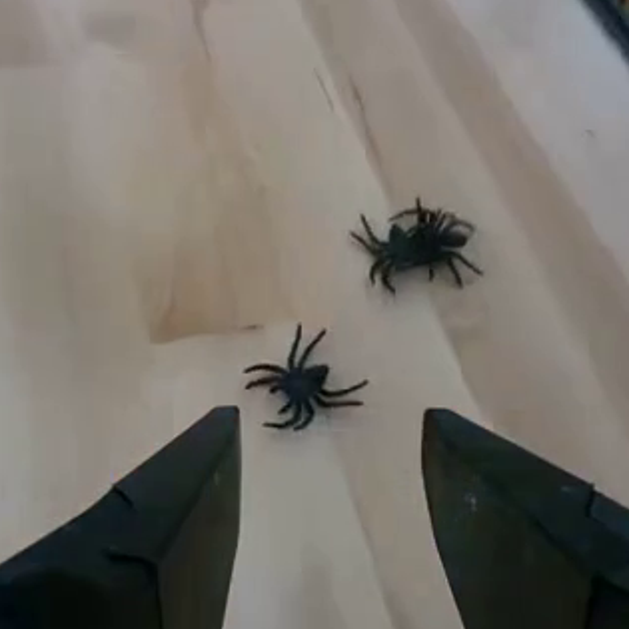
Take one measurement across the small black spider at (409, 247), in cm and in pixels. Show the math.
Actual span ≈ 3.6 cm
Endpoints: (370, 255), (470, 237)
Span in pixels = √((470 - 370)² + (255 - 237)²) = 102 px
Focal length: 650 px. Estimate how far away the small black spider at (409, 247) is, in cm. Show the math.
Depth = focal length · actual span / span in pixels = 650 · 3.6 / 102 = 22.9 cm
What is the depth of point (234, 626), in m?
0.155
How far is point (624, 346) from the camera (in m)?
0.210
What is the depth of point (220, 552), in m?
0.084
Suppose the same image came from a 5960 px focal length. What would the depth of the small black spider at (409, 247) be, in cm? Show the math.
Depth = focal length · actual span / span in pixels = 5960 · 3.6 / 102 = 210.4 cm
